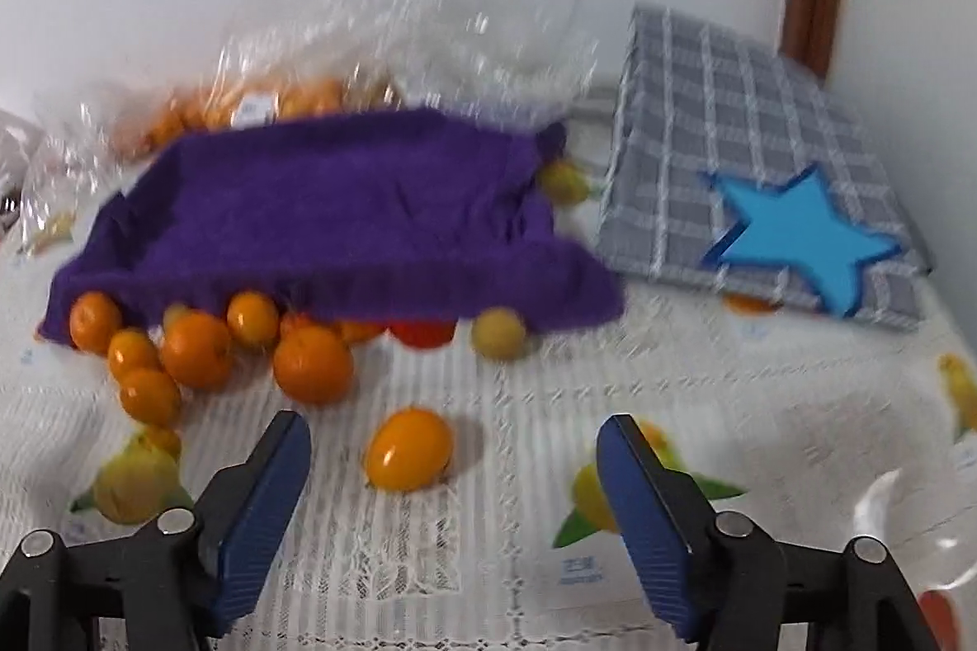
The small yellow fruit at pixel x=499, y=332 is roughly 1 inch across.
The blue star appears at a camera distance of 11 inches.
The z-distance from the camera to the small yellow fruit at pixel x=499, y=332 is 10 inches.
In camera coordinates, the purple towel has a depth of 14 inches.
